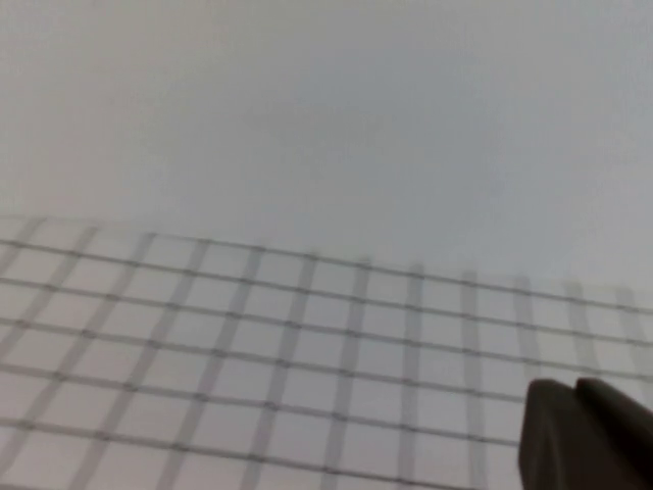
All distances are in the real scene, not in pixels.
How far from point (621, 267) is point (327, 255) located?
0.896 ft

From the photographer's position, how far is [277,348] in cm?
44.4

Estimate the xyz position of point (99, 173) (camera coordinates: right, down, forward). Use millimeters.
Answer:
(-183, -66, 517)

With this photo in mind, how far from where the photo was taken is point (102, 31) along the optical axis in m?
0.437

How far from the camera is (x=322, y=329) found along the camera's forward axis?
468 mm

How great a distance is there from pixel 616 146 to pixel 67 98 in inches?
16.69

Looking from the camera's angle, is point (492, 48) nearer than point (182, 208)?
Yes

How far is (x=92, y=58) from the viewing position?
45.2 centimetres

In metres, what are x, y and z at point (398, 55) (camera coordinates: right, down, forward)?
(0.057, -0.140, 0.439)

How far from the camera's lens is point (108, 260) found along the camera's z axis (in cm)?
47.2

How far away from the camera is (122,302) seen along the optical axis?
44.4 cm

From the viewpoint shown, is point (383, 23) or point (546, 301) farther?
point (546, 301)

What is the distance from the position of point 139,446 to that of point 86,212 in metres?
0.221

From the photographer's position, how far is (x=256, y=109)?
18.66 inches

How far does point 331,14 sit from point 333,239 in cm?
19.6

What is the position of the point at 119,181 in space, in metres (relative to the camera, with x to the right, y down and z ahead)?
(-0.168, -0.060, 0.522)

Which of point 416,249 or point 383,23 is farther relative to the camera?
point 416,249

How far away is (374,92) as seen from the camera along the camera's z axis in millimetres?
459

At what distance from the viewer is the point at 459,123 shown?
18.65 inches

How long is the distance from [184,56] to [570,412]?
410mm

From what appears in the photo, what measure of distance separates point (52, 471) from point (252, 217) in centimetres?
26.7
